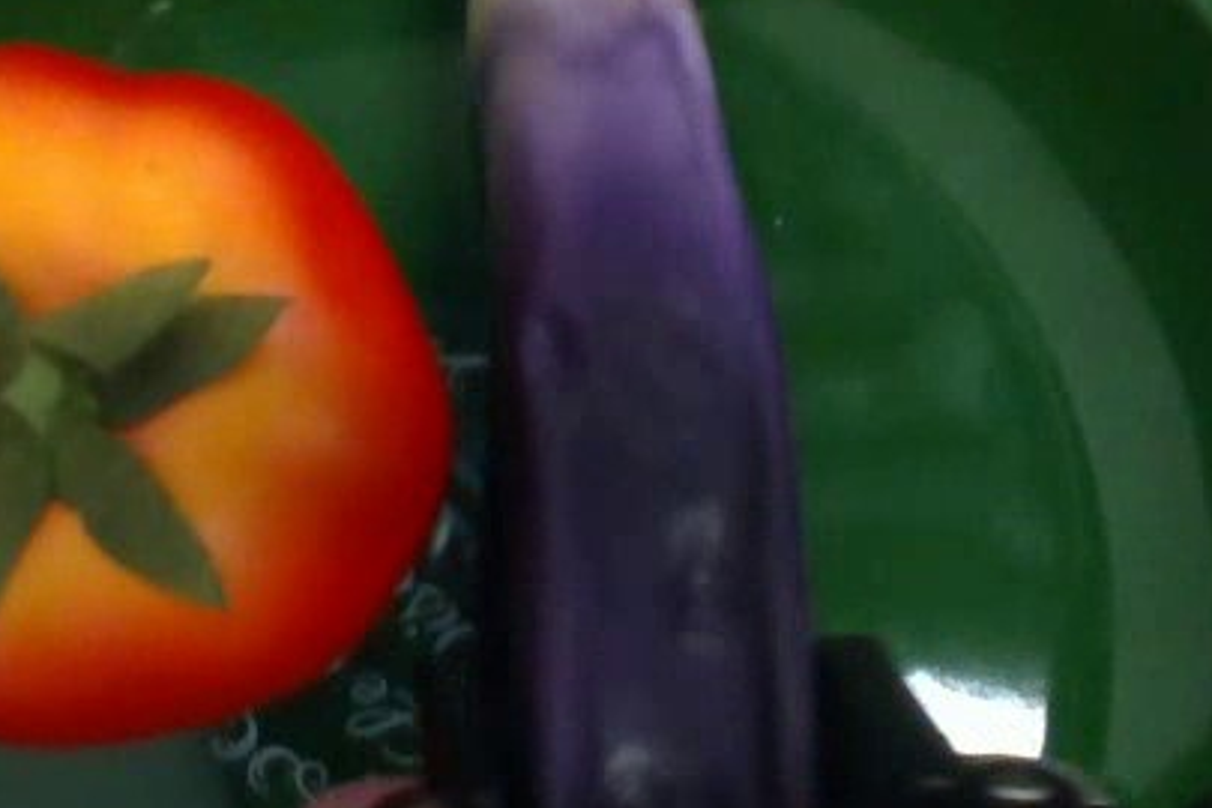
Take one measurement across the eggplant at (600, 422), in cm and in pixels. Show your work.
Actual size ≈ 2.7 cm
Edges: (501, 428), (784, 411)
Apparent size = √((784 − 501)² + (428 − 411)²) = 284 px
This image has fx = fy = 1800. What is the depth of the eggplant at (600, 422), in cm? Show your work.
Depth = focal length × actual size ÷ apparent size = 1800 × 2.7 ÷ 284 = 17.1 cm
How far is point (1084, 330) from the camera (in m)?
0.212
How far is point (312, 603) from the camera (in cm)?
17.4
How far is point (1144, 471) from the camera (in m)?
0.210
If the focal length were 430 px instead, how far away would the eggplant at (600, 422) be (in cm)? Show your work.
Depth = focal length × actual size ÷ apparent size = 430 × 2.7 ÷ 284 = 4.1 cm
